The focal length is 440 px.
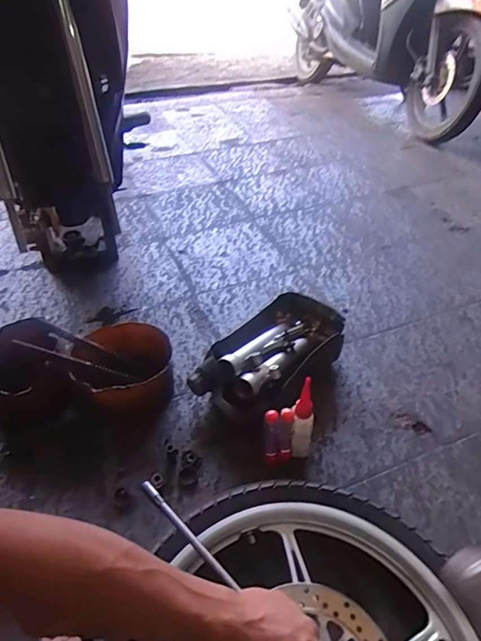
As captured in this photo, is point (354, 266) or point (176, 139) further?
point (176, 139)

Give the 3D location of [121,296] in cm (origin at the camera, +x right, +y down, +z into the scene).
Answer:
(-30.6, -6.2, 111.9)

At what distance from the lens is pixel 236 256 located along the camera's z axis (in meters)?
1.244

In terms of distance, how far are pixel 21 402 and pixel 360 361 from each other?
68.4 centimetres

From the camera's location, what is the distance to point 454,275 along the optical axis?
117.5 cm

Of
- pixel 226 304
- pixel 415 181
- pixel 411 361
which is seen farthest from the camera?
pixel 415 181

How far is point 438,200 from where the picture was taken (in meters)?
1.450

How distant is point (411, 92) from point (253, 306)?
1.341 meters

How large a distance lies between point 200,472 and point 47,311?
0.583 meters

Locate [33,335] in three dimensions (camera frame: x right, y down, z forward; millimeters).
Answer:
(-407, 29, 857)

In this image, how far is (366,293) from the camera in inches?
44.31

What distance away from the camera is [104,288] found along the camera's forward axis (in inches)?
45.16

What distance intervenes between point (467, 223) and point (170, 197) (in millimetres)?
965

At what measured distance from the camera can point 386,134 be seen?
1.874m

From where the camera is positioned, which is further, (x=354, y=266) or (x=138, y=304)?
(x=354, y=266)

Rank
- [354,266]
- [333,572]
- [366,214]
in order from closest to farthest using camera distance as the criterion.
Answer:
[333,572], [354,266], [366,214]

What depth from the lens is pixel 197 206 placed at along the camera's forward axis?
1448 millimetres

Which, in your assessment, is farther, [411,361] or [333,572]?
[411,361]

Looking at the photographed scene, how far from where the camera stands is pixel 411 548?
0.618 meters

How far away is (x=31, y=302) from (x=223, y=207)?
667 mm

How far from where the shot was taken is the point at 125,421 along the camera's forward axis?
0.803 metres

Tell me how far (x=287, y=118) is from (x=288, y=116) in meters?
0.015

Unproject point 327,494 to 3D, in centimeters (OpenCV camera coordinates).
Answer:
(13.3, 26.6, 66.6)
